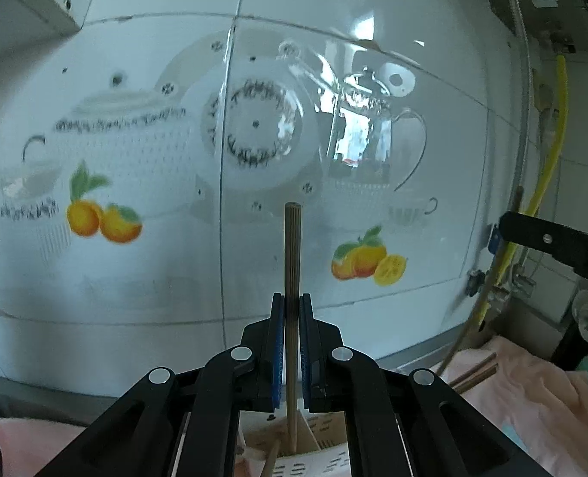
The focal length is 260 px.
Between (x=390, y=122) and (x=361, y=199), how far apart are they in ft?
0.255

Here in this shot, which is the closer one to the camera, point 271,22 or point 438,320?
point 271,22

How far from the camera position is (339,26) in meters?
0.168

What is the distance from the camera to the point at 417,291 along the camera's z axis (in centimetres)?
30.8

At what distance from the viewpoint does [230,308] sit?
8.73 inches

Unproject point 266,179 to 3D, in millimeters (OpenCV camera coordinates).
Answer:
(-21, -44, 195)

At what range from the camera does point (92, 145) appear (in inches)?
5.45

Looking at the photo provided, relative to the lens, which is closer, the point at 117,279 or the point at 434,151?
the point at 117,279

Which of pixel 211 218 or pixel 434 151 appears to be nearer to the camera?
pixel 211 218

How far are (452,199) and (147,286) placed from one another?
0.336 metres

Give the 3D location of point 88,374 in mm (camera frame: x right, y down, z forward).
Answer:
(-219, 147, 191)

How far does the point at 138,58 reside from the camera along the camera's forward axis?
0.129 m

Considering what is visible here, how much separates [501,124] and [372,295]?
1.067 feet

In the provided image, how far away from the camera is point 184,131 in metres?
0.162

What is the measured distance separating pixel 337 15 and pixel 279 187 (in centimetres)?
16.2

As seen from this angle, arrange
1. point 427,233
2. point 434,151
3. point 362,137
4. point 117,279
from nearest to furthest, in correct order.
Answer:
1. point 117,279
2. point 362,137
3. point 434,151
4. point 427,233

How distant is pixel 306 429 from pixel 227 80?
312 mm

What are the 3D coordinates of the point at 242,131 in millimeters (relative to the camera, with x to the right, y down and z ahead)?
(-37, -77, 176)

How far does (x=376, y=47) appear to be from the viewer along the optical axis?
0.185 meters

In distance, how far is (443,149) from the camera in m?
0.248

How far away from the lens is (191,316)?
0.694ft

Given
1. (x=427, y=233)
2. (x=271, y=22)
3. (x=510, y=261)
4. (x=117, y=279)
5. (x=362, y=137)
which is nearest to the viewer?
(x=271, y=22)

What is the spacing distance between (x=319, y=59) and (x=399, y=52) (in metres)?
0.091
